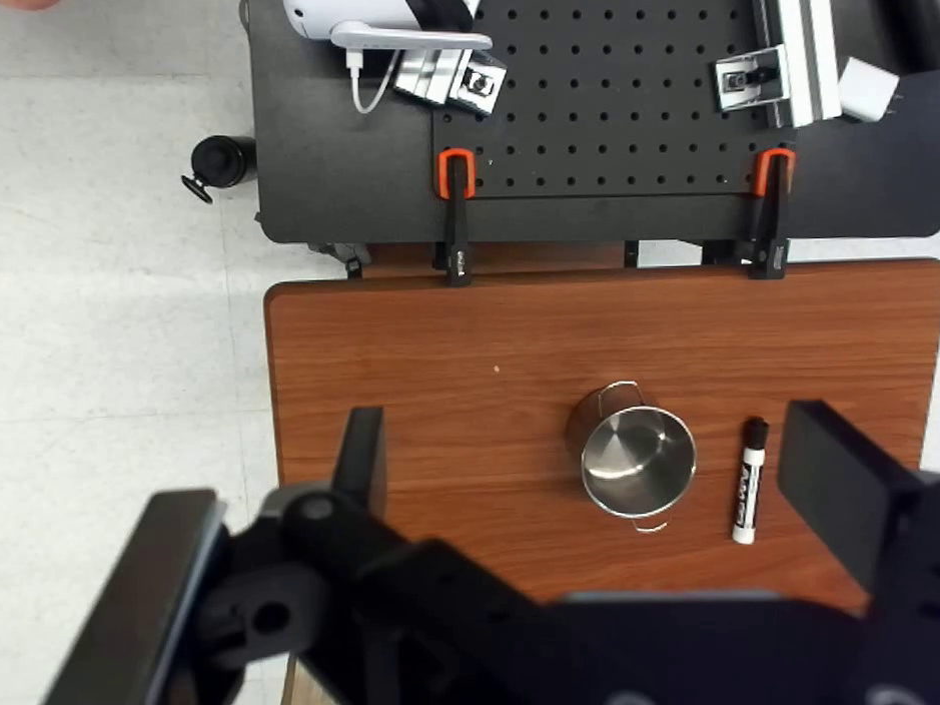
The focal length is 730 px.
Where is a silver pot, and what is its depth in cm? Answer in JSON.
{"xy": [631, 441], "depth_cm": 66.9}
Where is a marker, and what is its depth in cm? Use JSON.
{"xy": [755, 428], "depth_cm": 68.5}
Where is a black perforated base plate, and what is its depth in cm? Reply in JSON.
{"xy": [604, 127], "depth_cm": 60.8}
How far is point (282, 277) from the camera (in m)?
1.366
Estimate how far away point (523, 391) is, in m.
0.659
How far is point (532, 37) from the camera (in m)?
0.585
